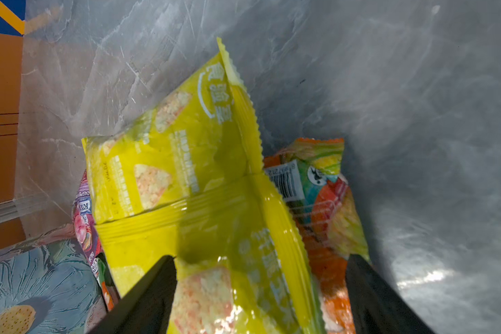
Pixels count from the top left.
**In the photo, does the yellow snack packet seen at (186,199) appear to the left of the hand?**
Yes.

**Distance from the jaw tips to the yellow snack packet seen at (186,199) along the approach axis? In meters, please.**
0.017

